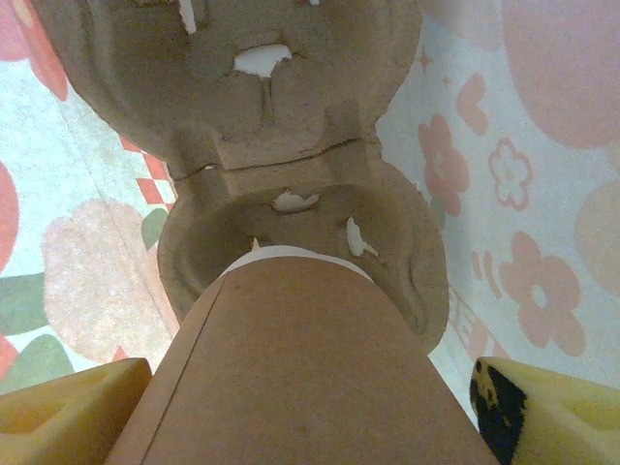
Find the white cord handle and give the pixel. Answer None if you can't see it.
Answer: None
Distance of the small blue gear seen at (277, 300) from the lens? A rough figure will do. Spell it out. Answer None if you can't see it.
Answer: None
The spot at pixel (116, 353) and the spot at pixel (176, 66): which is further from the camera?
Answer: the spot at pixel (116, 353)
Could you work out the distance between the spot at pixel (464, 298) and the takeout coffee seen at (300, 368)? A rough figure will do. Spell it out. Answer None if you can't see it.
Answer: seven inches
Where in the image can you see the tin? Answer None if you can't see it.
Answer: None
